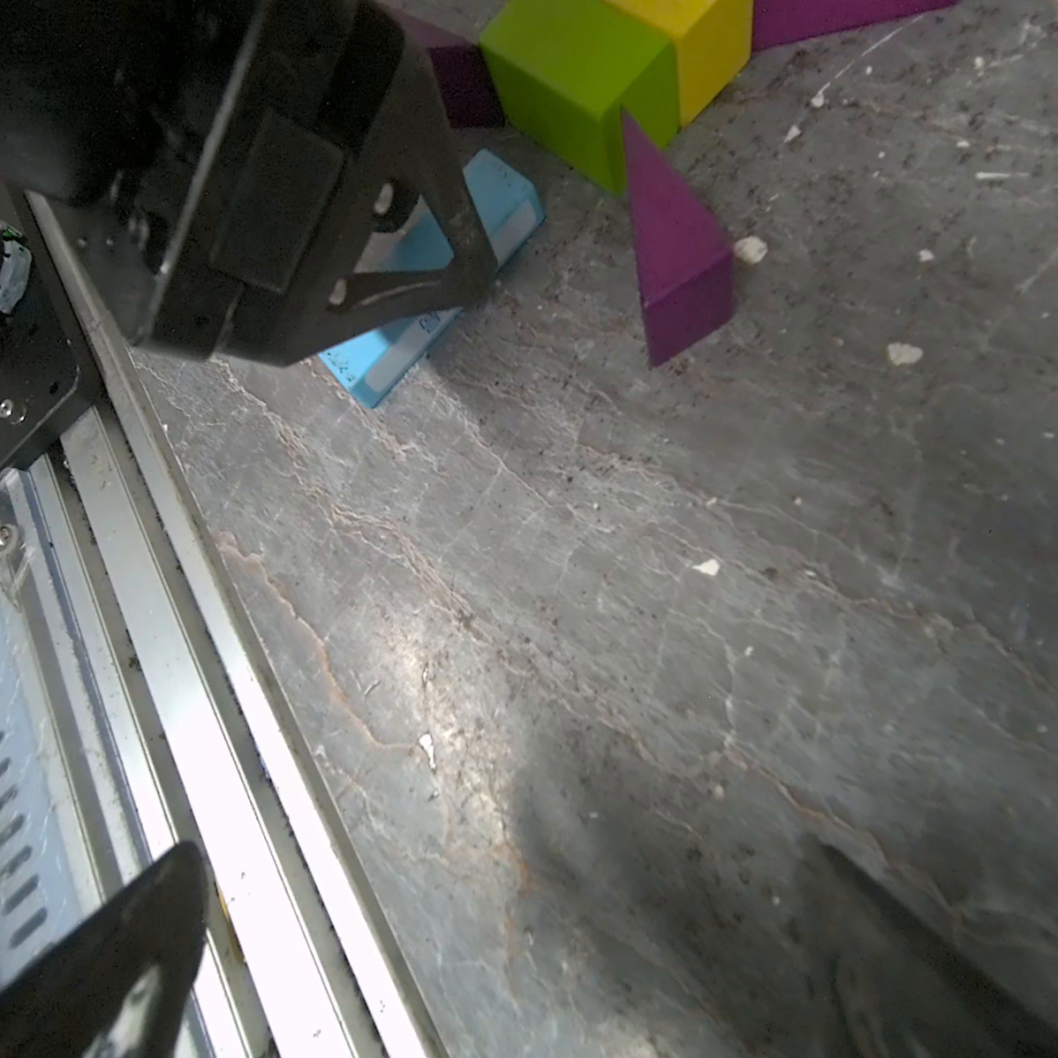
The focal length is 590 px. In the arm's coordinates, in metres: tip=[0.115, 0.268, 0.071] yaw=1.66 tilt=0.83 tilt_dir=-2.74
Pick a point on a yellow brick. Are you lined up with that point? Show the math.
Yellow brick: pixel (722, 49)
Going straight down, the gripper lands at: (593, 823)
Error right in the image ≈ 0.052 m
Error up in the image ≈ 0.203 m
Image right, in the arm's axes = (cos(yaw), sin(yaw)) = (cos(1.66), sin(1.66)) = (-0.089, 0.996)
Image up, in the arm's axes = (-sin(yaw), cos(yaw)) = (-0.996, -0.089)
Move = error right * image right + error up * image up = 0.052 * (-0.089, 0.996) + 0.203 * (-0.996, -0.089) = (-0.207, 0.034) m
Goal = tip + move = (0.115, 0.268) + (-0.207, 0.034) = (-0.092, 0.302) m
Distance to move = sqrt((-0.207)^2 + 0.034^2) = 0.210 m
Lined up (within 0.02 m)? 0.210 >= 0.02, so no
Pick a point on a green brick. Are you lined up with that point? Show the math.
Green brick: pixel (575, 60)
Going straight down, the gripper lands at: (593, 823)
Error right in the image ≈ 0.010 m (measured parallel to the ground, though from here the point appears left of the landing spot)
Error up in the image ≈ 0.197 m
Image right, in the arm's axes = (cos(yaw), sin(yaw)) = (cos(1.66), sin(1.66)) = (-0.089, 0.996)
Image up, in the arm's axes = (-sin(yaw), cos(yaw)) = (-0.996, -0.089)
Move = error right * image right + error up * image up = 0.010 * (-0.089, 0.996) + 0.197 * (-0.996, -0.089) = (-0.197, -0.008) m
Goal = tip + move = (0.115, 0.268) + (-0.197, -0.008) = (-0.082, 0.260) m
Distance to move = sqrt((-0.197)^2 + (-0.008)^2) = 0.197 m
Lined up (within 0.02 m)? 0.197 >= 0.02, so no
